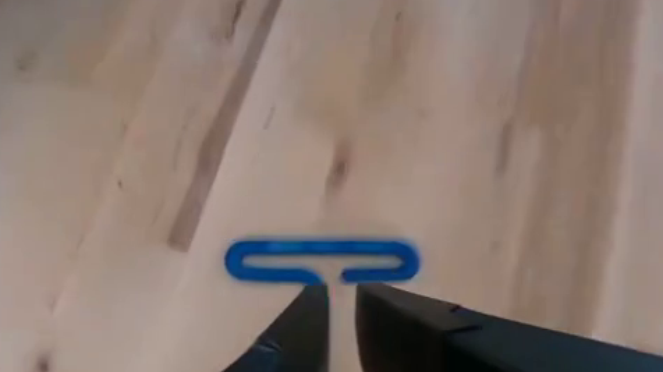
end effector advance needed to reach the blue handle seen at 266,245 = 78 millimeters.
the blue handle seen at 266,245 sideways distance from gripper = Left 27 millimeters.
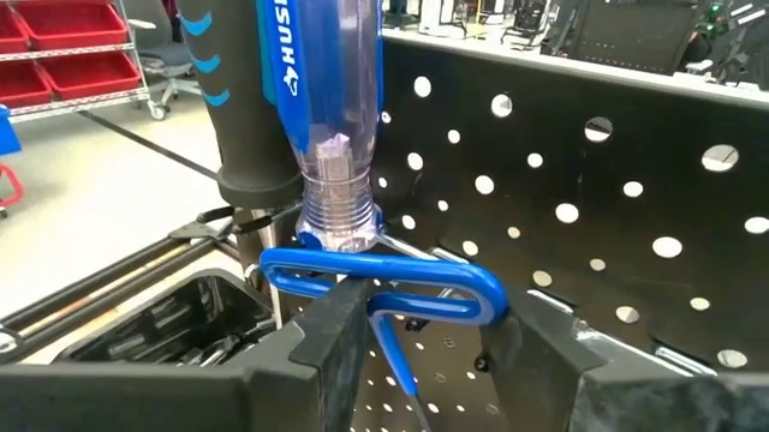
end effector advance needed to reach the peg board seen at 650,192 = 25 millimeters.
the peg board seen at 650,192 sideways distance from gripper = Right 76 millimeters.
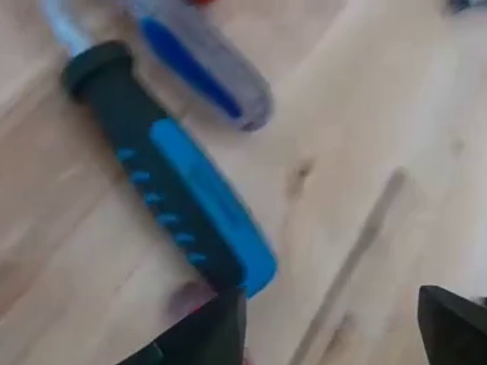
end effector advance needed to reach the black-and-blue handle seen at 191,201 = 63 millimeters.
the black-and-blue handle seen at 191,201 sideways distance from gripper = Left 50 millimeters.
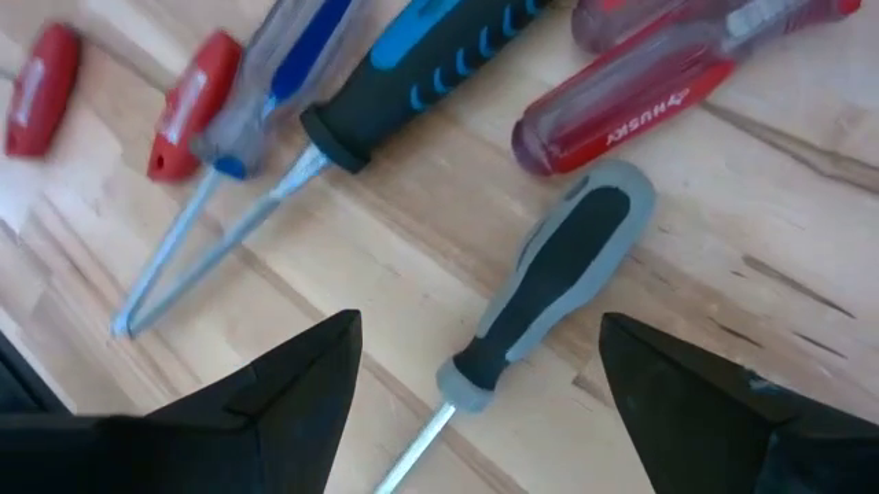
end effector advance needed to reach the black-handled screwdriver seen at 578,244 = 37 millimeters.
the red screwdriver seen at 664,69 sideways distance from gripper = Right 58 millimeters.
